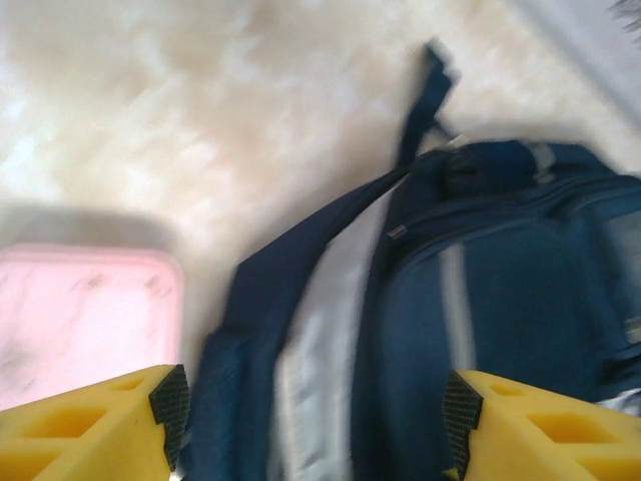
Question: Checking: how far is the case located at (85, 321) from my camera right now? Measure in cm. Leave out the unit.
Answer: 19.2

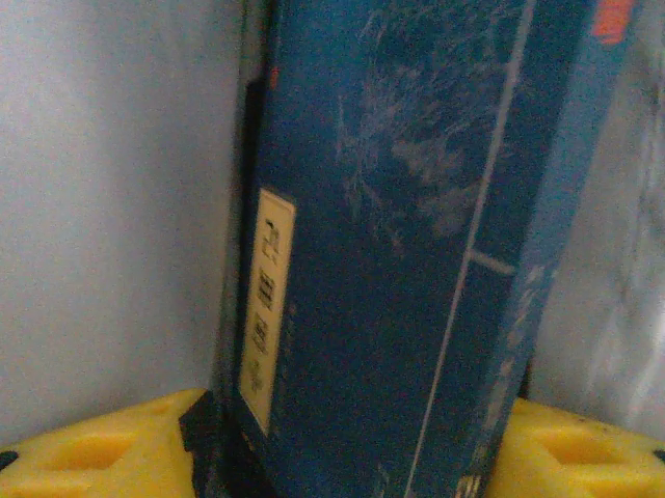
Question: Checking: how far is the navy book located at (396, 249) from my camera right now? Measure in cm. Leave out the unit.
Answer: 6.7

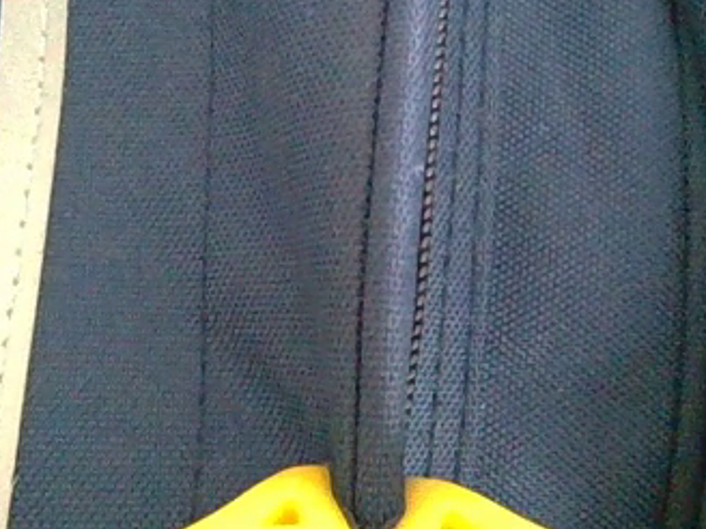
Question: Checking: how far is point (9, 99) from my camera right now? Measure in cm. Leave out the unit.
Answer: 12.1

